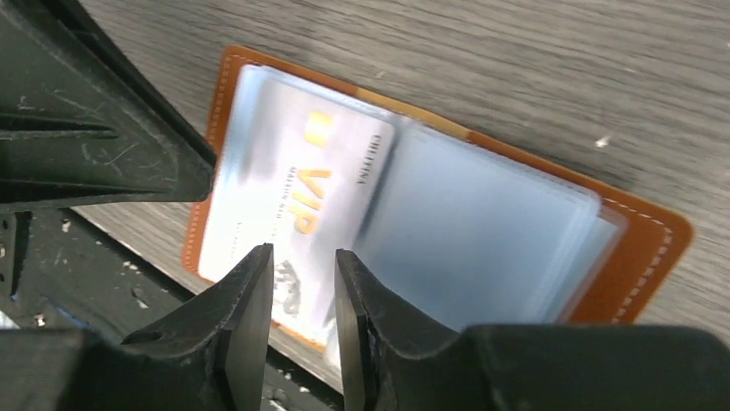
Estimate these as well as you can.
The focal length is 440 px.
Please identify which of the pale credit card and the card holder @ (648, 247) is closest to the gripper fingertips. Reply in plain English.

The pale credit card is the closer one.

